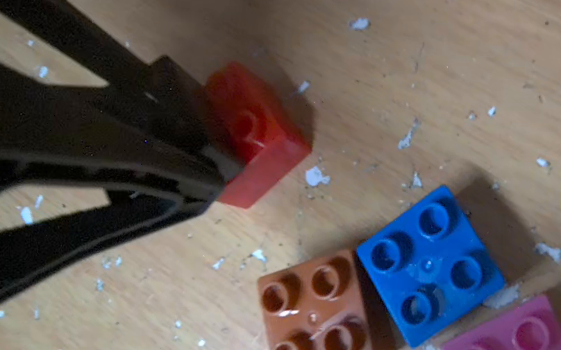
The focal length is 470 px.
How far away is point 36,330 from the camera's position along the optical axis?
0.214 metres

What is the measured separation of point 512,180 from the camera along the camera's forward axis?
131mm

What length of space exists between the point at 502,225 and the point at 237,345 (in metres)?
0.098

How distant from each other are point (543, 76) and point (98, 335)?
181mm

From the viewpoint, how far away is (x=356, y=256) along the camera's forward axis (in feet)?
0.442

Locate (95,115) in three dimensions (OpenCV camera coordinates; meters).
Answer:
(-0.034, -0.010, 0.111)

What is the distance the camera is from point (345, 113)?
0.541 ft

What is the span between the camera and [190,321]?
0.180 m

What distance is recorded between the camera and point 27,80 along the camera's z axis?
100 millimetres

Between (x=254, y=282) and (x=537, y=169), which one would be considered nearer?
(x=537, y=169)

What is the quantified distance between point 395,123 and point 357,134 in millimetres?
14

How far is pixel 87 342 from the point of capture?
201 mm

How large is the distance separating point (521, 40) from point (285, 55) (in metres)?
0.084

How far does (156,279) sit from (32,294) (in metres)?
0.057

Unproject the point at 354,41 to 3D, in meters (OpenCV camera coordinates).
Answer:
(0.027, -0.044, 0.169)

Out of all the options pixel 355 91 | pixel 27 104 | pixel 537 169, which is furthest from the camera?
pixel 355 91

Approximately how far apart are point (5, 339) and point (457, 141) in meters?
0.191

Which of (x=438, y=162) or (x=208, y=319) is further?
(x=208, y=319)

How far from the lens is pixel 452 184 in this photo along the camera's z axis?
0.461 feet

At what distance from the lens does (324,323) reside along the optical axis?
0.437ft

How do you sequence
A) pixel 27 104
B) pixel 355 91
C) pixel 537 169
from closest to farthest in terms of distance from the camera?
pixel 27 104, pixel 537 169, pixel 355 91

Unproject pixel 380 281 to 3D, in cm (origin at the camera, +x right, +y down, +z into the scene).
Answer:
(2.8, 2.8, 12.7)

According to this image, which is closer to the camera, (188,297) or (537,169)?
(537,169)
